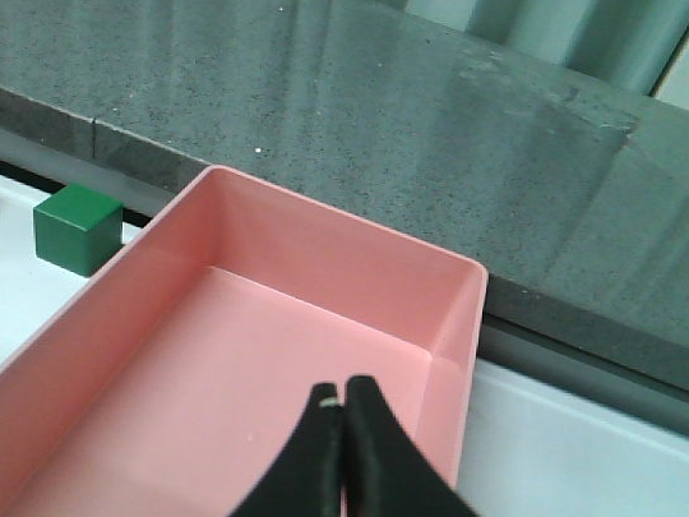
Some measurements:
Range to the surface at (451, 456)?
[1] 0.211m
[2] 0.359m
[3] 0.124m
[2] 0.359m

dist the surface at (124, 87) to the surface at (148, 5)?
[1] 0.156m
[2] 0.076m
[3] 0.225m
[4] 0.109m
[3] 0.225m

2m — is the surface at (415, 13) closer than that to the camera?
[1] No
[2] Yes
[2] Yes

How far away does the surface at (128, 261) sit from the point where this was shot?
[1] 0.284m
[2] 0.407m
[2] 0.407m

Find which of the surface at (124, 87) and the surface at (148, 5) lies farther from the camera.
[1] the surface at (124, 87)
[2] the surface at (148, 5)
[2] the surface at (148, 5)

